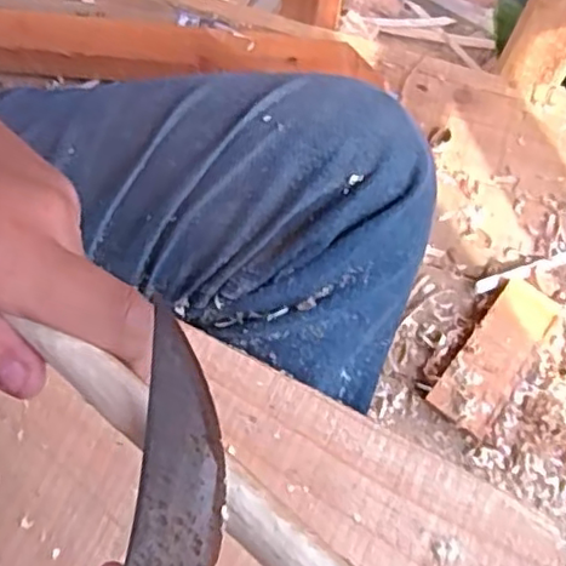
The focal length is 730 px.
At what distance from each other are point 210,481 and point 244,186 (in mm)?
190

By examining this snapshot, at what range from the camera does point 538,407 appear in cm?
54.6

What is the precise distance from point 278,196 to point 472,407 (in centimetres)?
26.9

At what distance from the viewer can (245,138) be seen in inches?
13.94

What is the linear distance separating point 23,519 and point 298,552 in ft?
0.655

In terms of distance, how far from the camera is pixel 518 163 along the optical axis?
0.604m

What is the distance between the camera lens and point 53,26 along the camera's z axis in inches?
23.61

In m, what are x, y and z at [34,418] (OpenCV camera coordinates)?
(-0.111, 0.060, 0.332)

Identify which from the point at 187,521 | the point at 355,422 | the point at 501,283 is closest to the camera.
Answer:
the point at 187,521

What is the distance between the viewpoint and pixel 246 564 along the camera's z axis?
0.339 meters

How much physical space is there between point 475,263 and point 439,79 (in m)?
0.170

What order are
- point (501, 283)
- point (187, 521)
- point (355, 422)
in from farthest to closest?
1. point (501, 283)
2. point (355, 422)
3. point (187, 521)

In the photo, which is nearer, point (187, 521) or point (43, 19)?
point (187, 521)

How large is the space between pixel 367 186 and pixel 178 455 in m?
0.191

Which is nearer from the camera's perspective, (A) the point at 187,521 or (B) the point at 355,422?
(A) the point at 187,521

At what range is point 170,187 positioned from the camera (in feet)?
1.164

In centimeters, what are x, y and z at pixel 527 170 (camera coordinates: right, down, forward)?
(20.4, -9.5, 60.1)

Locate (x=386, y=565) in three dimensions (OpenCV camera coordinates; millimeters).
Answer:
(46, 125, 343)

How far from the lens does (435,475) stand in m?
0.347

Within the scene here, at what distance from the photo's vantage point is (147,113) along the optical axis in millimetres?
383

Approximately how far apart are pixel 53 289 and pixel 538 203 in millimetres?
483

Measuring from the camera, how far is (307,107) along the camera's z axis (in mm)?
352
